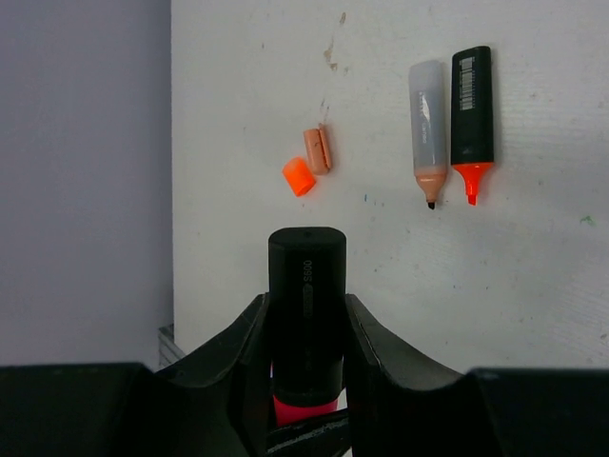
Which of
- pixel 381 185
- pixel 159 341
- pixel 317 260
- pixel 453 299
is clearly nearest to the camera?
pixel 317 260

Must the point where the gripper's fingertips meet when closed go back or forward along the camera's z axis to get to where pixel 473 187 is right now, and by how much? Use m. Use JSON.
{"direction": "forward", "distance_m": 0.098}

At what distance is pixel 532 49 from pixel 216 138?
349mm

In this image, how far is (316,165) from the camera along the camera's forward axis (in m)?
0.331

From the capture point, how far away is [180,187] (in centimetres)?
54.6

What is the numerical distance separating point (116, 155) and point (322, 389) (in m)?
0.542

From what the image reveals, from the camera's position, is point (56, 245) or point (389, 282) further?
point (56, 245)

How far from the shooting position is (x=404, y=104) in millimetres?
284

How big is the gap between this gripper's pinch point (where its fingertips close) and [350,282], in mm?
206

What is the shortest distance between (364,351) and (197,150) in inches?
18.36

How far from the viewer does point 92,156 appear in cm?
52.7

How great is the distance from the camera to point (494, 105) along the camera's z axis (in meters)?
0.241

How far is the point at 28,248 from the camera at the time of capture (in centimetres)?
50.6

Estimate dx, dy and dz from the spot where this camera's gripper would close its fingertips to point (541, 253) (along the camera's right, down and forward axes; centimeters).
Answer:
(14.8, -0.6, 8.7)

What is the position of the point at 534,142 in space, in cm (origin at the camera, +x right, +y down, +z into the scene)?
(13.7, -5.7, 22.9)

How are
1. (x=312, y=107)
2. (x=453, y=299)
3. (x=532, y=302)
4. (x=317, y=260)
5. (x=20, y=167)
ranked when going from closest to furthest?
1. (x=317, y=260)
2. (x=532, y=302)
3. (x=453, y=299)
4. (x=312, y=107)
5. (x=20, y=167)

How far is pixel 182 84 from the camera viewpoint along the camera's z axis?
502 mm

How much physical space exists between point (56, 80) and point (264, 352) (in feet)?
1.783

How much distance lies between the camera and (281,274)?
11.5 centimetres

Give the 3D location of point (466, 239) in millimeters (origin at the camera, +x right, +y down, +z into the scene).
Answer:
(111, 4, 268)

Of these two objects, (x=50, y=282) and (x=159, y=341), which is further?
(x=159, y=341)

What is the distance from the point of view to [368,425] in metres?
0.073

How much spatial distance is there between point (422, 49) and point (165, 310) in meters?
0.606

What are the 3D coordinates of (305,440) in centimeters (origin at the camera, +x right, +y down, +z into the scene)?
(-0.2, 7.9, 14.4)

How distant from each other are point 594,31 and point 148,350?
749mm

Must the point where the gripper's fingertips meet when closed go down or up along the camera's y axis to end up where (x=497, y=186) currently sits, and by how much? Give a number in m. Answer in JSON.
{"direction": "up", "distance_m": 0.050}

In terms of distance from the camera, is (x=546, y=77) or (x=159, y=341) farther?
(x=159, y=341)
